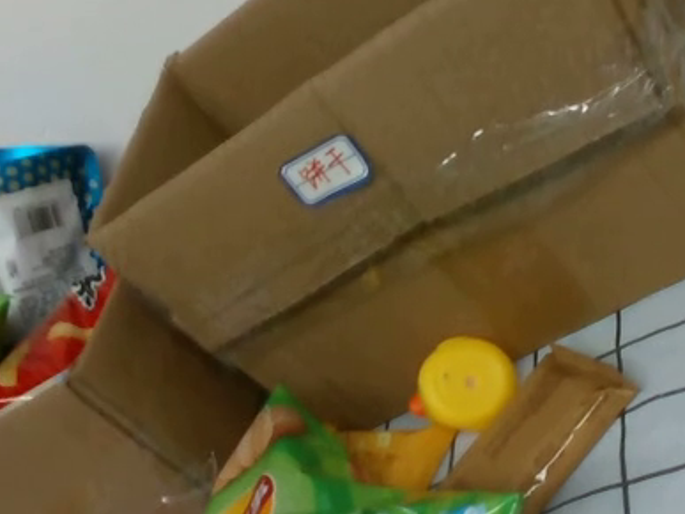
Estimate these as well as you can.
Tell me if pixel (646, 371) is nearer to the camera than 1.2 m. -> Yes
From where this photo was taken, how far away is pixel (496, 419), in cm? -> Around 50.0 cm
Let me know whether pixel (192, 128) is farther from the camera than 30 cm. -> Yes
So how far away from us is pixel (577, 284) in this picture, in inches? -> Around 19.8 in
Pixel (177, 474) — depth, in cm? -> Around 54.1 cm
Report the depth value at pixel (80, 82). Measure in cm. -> Around 67.9 cm
